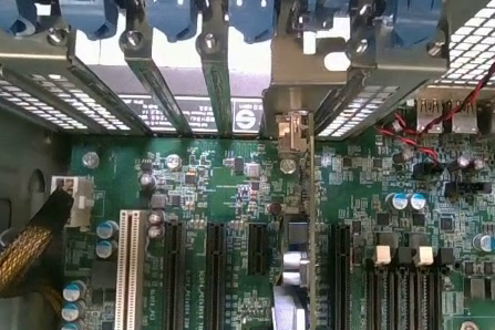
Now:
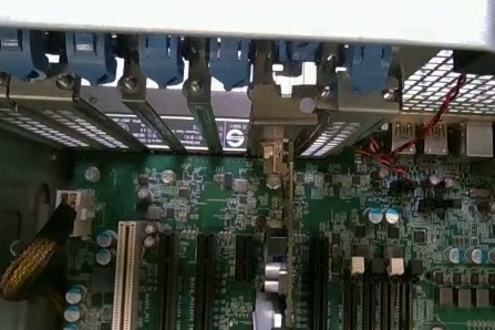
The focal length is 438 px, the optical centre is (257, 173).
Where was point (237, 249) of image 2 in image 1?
[250, 240]
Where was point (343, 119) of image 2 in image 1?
[379, 81]
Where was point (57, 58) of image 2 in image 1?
[47, 9]
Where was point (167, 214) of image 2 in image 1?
[173, 202]
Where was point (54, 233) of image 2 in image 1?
[49, 221]
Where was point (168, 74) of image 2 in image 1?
[179, 25]
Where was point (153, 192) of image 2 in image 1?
[157, 178]
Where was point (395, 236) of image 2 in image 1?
[421, 223]
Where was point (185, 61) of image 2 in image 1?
[198, 13]
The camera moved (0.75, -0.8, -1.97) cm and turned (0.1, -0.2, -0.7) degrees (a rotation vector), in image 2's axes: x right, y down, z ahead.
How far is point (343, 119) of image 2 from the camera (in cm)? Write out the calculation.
Same point in image 1: (379, 81)
Lens distortion: small
With the camera's turn undone = (379, 81) rotated by (-0.1, 0.2, 0.7) degrees = (382, 83)
Shift in x = 382 - 343 = 39 px
Pixels from centre = 382 - 257 = 125 px
Depth = (focal length · move right - pixels from centre · move ahead) / shift = (438 · 0.75 - 125 · (-1.97)) / 39 = (328.5 - (-246.25)) / 39 = 574.75 / 39 = 14.7 cm
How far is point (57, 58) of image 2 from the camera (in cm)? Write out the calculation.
Same point in image 1: (47, 9)
Lens distortion: small
With the camera's turn undone = (47, 9) rotated by (-0.1, 0.2, 0.7) degrees = (51, 8)
Shift in y = 8 - 58 = -50 px
Pixels from centre = 8 - 173 = -165 px
Depth = (focal length · move down - pixels from centre · move ahead) / shift = (438 · (-0.8) - (-165) · (-1.97)) / (-50) = (-350.4 - 325.05) / (-50) = -675.45 / (-50) = 13.5 cm
